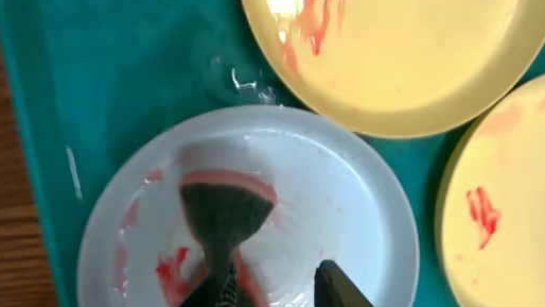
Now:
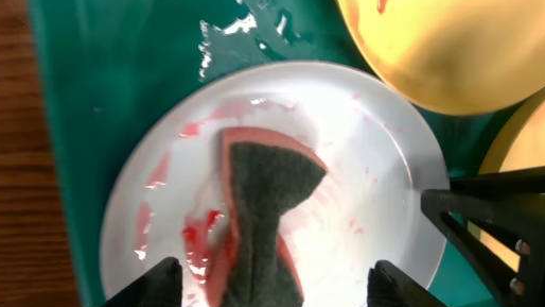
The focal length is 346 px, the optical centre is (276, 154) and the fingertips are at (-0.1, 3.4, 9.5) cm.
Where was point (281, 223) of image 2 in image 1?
[243, 256]
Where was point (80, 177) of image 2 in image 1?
[61, 226]
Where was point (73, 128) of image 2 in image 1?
[53, 183]
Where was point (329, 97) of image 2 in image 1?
[280, 135]
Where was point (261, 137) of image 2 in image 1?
[214, 177]
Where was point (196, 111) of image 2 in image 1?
[156, 158]
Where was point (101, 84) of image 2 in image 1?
[77, 145]
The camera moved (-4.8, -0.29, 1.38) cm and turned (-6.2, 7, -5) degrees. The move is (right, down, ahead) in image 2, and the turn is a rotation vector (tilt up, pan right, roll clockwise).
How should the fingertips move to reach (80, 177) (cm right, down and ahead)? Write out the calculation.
In image 1: (61, 226)
Lens distortion: small
Corrected for the turn = (61, 226) rotated by (6.2, -7, 5) degrees = (-3, 170)
Disparity in x = -3 - 80 = -83 px
Pixels from centre = -3 - 276 = -279 px
Depth = (focal length * move right - pixels from centre * move ahead) / disparity = (346 * (-4.8) - (-279) * 1.38) / (-83) = (-1660.8 - (-385.02)) / (-83) = -1275.78 / (-83) = 15.4 cm
Right of the camera ~ -8.9 cm
Down from the camera ~ 1.1 cm
From the fingertips = (right, down, depth) - fingertips = (-8.9, 1.1, 15.4) - (-0.1, 3.4, 9.5) = (-8.8, -2.3, 5.9) cm
Between the fingers? no
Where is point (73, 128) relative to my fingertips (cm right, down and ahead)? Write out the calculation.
In image 1: (53, 183)
Lens distortion: small
Corrected for the turn = (53, 183) rotated by (6.2, -7, 5) degrees = (-12, 123)
Disparity in x = -12 - 73 = -85 px
Pixels from centre = -12 - 276 = -288 px
Depth = (focal length * move right - pixels from centre * move ahead) / disparity = (346 * (-4.8) - (-288) * 1.38) / (-85) = (-1660.8 - (-397.44)) / (-85) = -1263.36 / (-85) = 14.9 cm
Right of the camera = (x - centre x) * depth / focal length = (73 - 276) * 14.9 / 346 = -8.7 cm
Down from the camera = (y - centre y) * depth / focal length = (128 - 154) * 14.9 / 346 = -1.1 cm
From the fingertips = (right, down, depth) - fingertips = (-8.7, -1.1, 14.9) - (-0.1, 3.4, 9.5) = (-8.6, -4.5, 5.4) cm
Between the fingers? no
